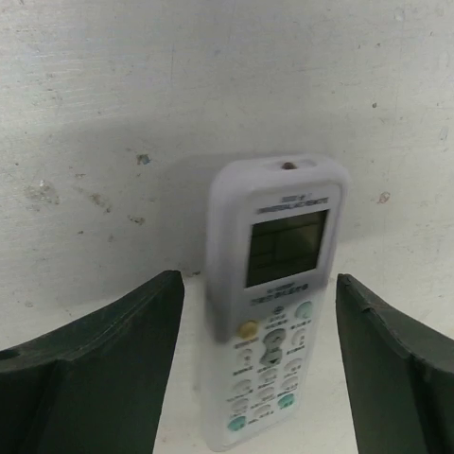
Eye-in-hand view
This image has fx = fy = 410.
Tell me if the slim white rectangular remote control is wider than 2 centimetres.

Yes

Find the depth of the slim white rectangular remote control. (in cm)

15.2 centimetres

